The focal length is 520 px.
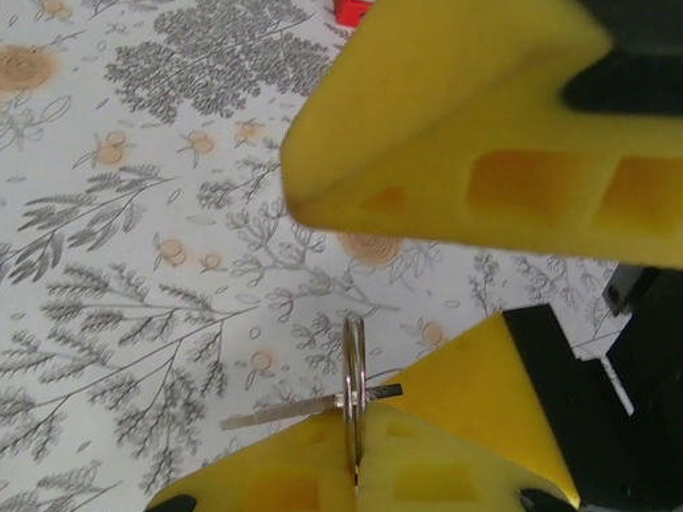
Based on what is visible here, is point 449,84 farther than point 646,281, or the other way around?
point 646,281

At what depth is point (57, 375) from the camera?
0.682 ft

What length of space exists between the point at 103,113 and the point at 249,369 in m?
0.16

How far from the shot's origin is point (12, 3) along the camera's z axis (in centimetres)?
28.1

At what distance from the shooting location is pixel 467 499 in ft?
0.22

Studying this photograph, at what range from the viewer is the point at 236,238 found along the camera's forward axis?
0.863 ft

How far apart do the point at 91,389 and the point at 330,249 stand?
0.13 m

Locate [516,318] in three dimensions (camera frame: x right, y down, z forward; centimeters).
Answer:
(5.4, 1.9, 15.7)

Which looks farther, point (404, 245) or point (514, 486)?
point (404, 245)

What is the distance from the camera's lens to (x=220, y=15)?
1.093 feet

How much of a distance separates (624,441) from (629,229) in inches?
4.35

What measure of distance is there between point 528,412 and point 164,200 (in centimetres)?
19.6

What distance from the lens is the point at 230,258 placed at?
0.26 metres

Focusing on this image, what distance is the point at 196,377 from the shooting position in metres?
0.23

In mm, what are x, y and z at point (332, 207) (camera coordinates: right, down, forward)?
(-1, -5, 57)

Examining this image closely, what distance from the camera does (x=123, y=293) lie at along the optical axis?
9.11 inches

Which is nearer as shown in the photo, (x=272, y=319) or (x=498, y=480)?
(x=498, y=480)
